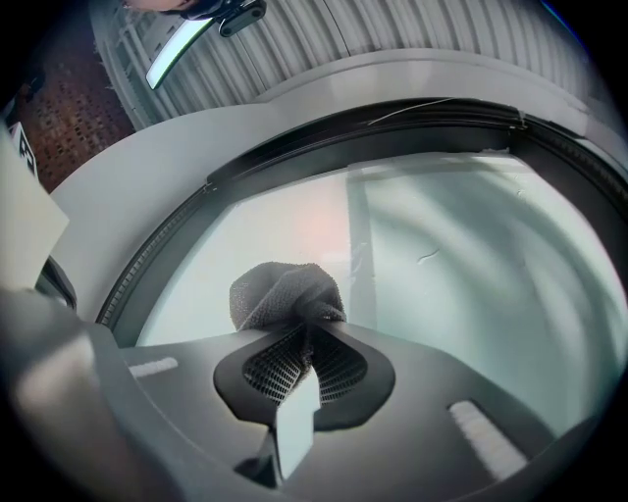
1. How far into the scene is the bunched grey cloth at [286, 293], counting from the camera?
0.101 m
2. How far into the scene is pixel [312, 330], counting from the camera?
0.095 m
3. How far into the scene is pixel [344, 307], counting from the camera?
0.116 m
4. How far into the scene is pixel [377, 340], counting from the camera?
0.070 m
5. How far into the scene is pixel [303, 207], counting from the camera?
0.247 m
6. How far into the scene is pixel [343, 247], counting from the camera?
0.159 m
